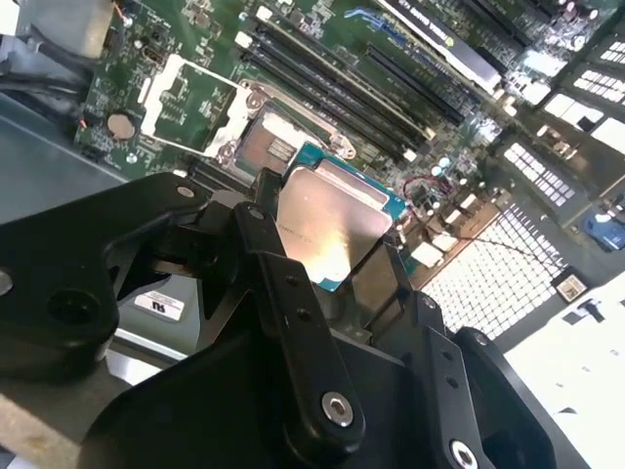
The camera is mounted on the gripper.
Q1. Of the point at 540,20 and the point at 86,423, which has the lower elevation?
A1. The point at 540,20

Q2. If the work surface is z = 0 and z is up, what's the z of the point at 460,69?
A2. 0.067 metres

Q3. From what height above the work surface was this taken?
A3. 0.286 metres

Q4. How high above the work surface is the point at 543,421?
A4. 0.242 metres

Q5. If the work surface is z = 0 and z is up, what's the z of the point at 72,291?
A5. 0.240 metres

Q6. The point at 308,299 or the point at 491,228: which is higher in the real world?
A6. The point at 308,299

